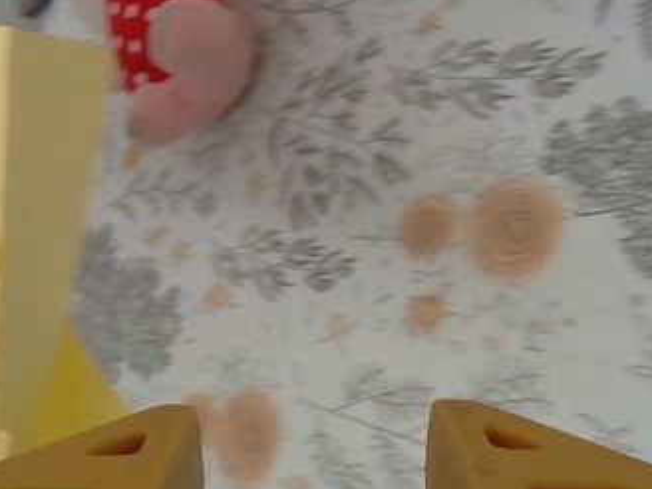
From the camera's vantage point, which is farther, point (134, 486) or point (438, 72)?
point (438, 72)

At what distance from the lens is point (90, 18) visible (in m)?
0.48

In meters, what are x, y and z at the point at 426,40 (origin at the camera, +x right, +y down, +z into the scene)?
(0.048, -0.097, 0.365)

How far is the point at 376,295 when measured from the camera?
36.1 cm

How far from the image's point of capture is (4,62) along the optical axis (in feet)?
0.60

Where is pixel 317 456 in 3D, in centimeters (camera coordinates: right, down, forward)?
(-0.4, 9.5, 36.9)

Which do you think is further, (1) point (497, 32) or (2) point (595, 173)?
(1) point (497, 32)

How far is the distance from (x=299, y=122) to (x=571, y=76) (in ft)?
0.50

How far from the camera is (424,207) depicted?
350 millimetres

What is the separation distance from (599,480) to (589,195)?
0.24 metres

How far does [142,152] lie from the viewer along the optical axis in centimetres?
51.3

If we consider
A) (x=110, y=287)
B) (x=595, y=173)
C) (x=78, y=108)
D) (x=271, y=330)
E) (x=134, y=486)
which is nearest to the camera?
(x=134, y=486)

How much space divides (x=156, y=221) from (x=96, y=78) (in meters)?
0.28

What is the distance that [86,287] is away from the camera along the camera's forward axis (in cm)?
53.0

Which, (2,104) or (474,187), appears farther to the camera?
(474,187)

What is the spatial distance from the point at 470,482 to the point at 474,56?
29.4cm

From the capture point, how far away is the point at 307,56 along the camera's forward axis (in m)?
0.42

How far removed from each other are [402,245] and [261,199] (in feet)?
0.34

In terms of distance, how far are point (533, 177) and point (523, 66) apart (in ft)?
0.16

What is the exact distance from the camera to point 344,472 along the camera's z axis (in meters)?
0.36

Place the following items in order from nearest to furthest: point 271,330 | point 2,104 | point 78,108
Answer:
1. point 2,104
2. point 78,108
3. point 271,330

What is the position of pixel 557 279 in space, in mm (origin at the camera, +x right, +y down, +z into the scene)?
(88, 13, 302)

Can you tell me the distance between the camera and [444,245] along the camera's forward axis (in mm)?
340
